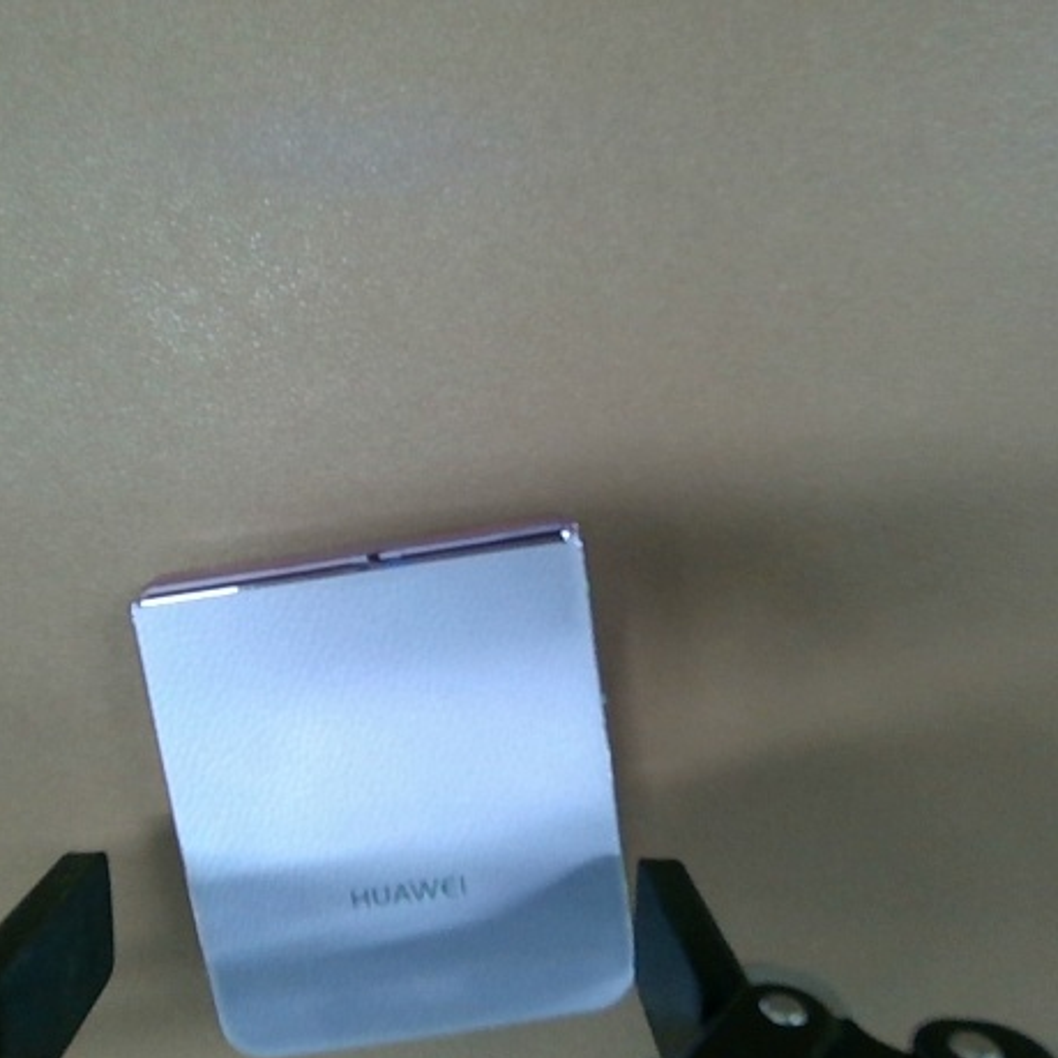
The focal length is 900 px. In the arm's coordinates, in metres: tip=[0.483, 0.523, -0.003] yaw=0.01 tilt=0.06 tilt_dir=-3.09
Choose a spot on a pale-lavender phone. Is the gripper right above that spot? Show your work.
Pale-lavender phone: pixel (381, 761)
Where the gripper would land: (382, 881)
Error right in the image ≈ 0.003 m
Error up in the image ≈ 0.029 m
Image right, in the arm's axes = (cos(yaw), sin(yaw)) = (cos(0.01), sin(0.01)) = (1.000, 0.010)
Image up, in the arm's axes = (-sin(yaw), cos(yaw)) = (-0.010, 1.000)
Move = error right × image right + error up × image up = 0.003 × (1.000, 0.010) + 0.029 × (-0.010, 1.000) = (0.003, 0.029) m
Target = tip + move = (0.483, 0.523) + (0.003, 0.029) = (0.486, 0.552) m
Length of the move = √(0.003² + 0.029²) = 0.029 m
Lined up (within 0.02 m)? 0.029 ≥ 0.02, so no
